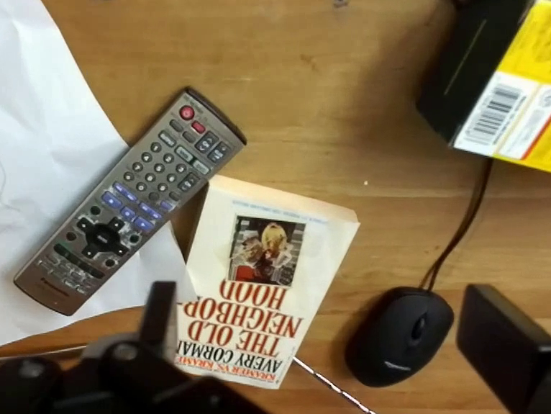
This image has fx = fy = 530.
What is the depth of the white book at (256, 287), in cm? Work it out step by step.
Real size ≈ 10.5 cm
Edge pixels: (186, 265), (319, 307)
Size in pixels = √((319 − 186)² + (307 − 265)²) = 139 px
Distance from the camera = focal length × real size ÷ size in pixels = 530 × 10.5 ÷ 139 = 40.0 cm
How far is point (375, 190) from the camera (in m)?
0.357
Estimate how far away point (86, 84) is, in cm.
31.6
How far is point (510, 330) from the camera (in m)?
0.132
